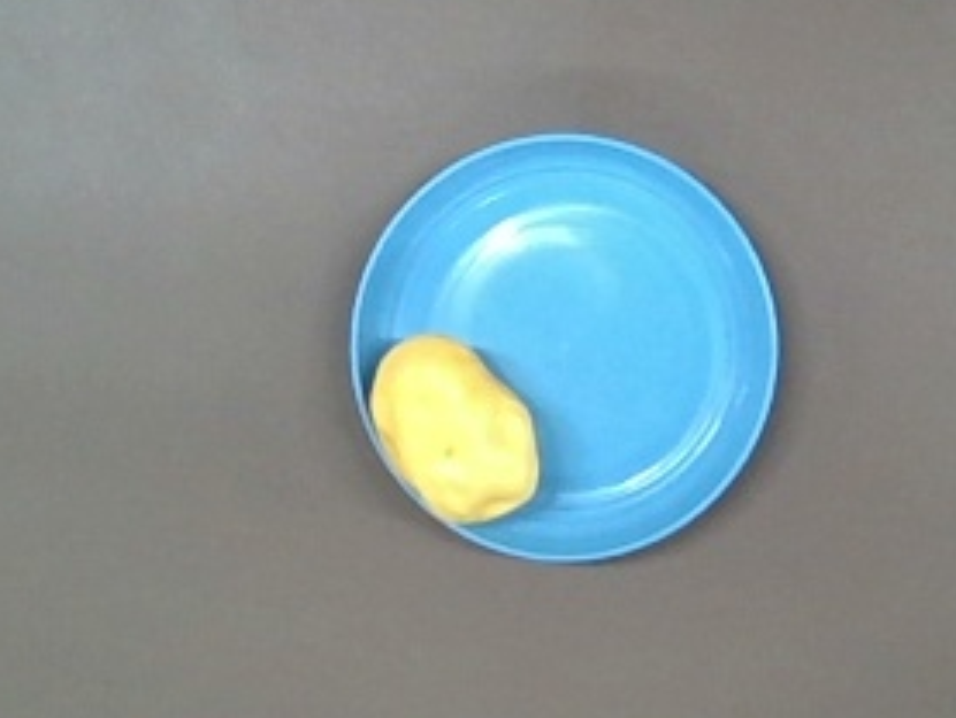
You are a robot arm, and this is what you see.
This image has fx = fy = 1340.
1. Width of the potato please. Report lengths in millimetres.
approx. 62 mm
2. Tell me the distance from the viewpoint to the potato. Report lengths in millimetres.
approx. 593 mm
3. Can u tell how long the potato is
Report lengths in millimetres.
approx. 92 mm
